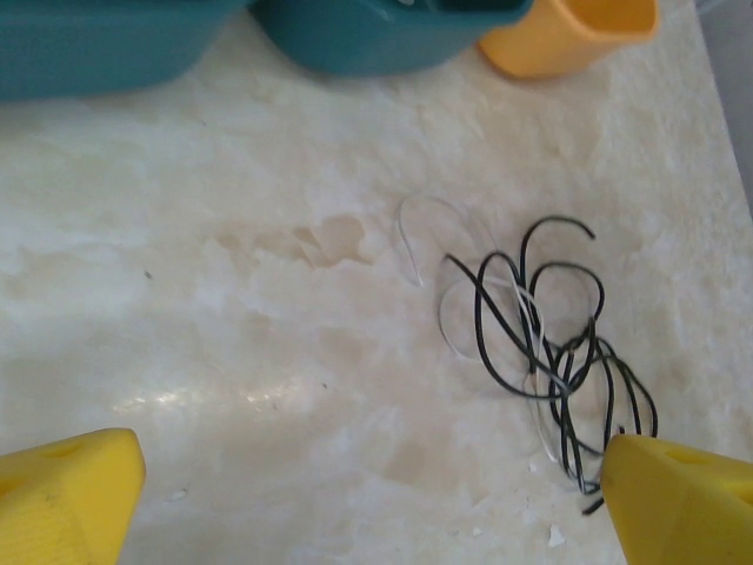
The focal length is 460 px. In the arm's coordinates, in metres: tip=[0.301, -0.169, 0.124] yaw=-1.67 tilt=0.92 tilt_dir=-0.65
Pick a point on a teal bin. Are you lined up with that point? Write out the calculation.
Teal bin: at (348, 38)
Going straight down, the gripper lands at: (214, 439)
Gap right in the image: about 0.028 m
Gap up in the image: about 0.171 m
Image right, in the arm's axes = (cos(yaw), sin(yaw)) = (cos(-1.67), sin(-1.67)) = (-0.099, -0.995)
Image up, in the arm's axes = (-sin(yaw), cos(yaw)) = (0.995, -0.099)
Move = gap right * image right + gap up * image up = 0.028 * (-0.099, -0.995) + 0.171 * (0.995, -0.099) = (0.167, -0.045) m
Target = tip + move = (0.301, -0.169) + (0.167, -0.045) = (0.468, -0.214) m
Distance to move = sqrt(0.167^2 + (-0.045)^2) = 0.173 m
Lined up (within 0.02 m)? 0.173 >= 0.02, so no
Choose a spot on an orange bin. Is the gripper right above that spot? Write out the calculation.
Orange bin: at (562, 35)
Going straight down, the gripper lands at: (214, 439)
Gap right in the image: about 0.170 m
Gap up in the image: about 0.237 m
Image right, in the arm's axes = (cos(yaw), sin(yaw)) = (cos(-1.67), sin(-1.67)) = (-0.099, -0.995)
Image up, in the arm's axes = (-sin(yaw), cos(yaw)) = (0.995, -0.099)
Move = gap right * image right + gap up * image up = 0.170 * (-0.099, -0.995) + 0.237 * (0.995, -0.099) = (0.219, -0.193) m
Target = tip + move = (0.301, -0.169) + (0.219, -0.193) = (0.520, -0.362) m
Distance to move = sqrt(0.219^2 + (-0.193)^2) = 0.292 m
Lined up (within 0.02 m)? 0.292 >= 0.02, so no
